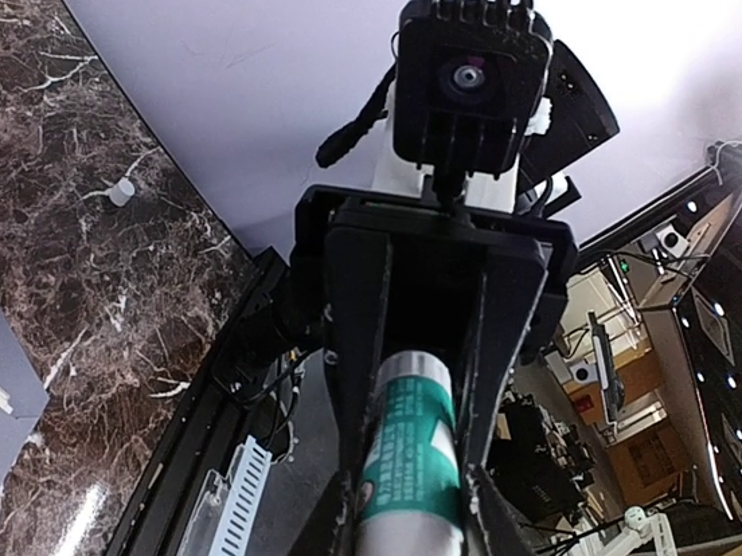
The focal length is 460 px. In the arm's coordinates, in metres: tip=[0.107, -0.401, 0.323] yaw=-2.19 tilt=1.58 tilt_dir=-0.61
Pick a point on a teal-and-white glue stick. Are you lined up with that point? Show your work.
Teal-and-white glue stick: pixel (411, 482)
Spot straight below the gripper: (409, 487)
Offset right in the picture ≈ -0.007 m
Offset up in the picture ≈ -0.005 m
Picture right, in the arm's axes = (cos(yaw), sin(yaw)) = (cos(-2.19), sin(-2.19)) = (-0.580, -0.814)
Picture up, in the arm's axes = (-sin(yaw), cos(yaw)) = (0.814, -0.580)
Move = offset right · picture right + offset up · picture up = -0.007 · (-0.580, -0.814) + (-0.005) · (0.814, -0.580) = (0.000, 0.009) m
New position = tip + move = (0.107, -0.401) + (0.000, 0.009) = (0.107, -0.392) m
Distance to move = √(0.000² + 0.009²) = 0.009 m
Lined up (within 0.02 m)? 0.009 < 0.02, so yes
